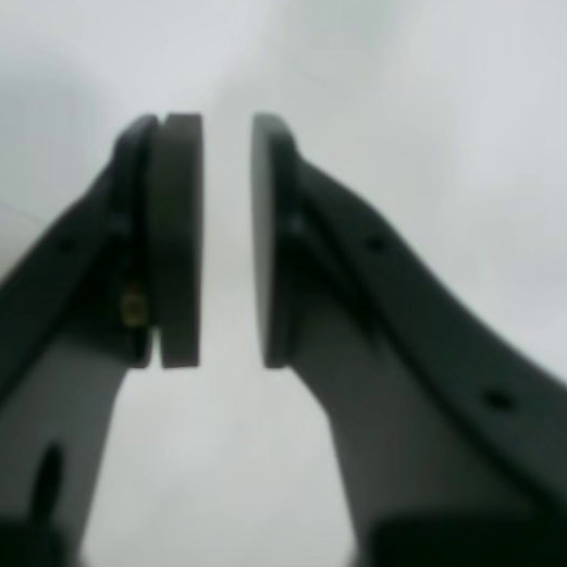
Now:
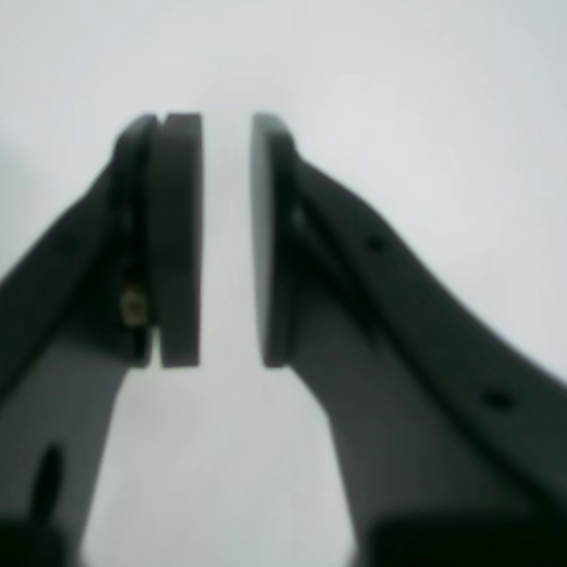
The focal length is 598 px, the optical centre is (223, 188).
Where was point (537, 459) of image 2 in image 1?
on the gripper
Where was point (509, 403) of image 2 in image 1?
on the gripper
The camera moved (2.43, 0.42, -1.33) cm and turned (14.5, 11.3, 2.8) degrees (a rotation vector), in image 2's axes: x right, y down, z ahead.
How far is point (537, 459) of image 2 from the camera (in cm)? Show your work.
Same point in image 1: it moves with the camera, so can't triangulate
Estimated depth ≈ 5.0 cm
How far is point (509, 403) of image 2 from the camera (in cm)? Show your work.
Same point in image 1: it moves with the camera, so can't triangulate
Estimated depth ≈ 5.7 cm
